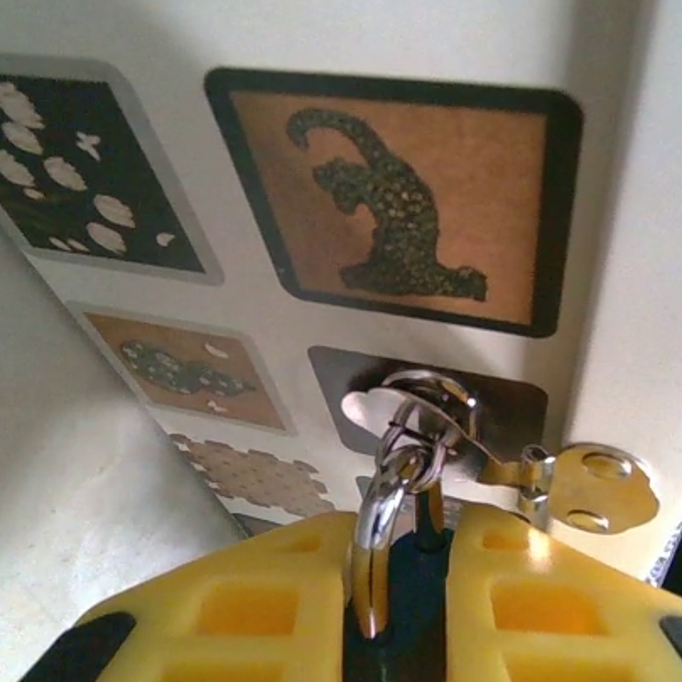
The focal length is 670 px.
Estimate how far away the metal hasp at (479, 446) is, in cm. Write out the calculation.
True span ≈ 3.9 cm
Edges: (351, 392), (650, 518)
Apparent span = √((650 − 351)² + (518 − 392)²) = 324 px
Distance from the camera = focal length × true span ÷ apparent span = 670 × 3.9 ÷ 324 = 8.1 cm
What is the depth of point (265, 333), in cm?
8.2
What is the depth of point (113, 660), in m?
0.06
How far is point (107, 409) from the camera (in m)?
0.11
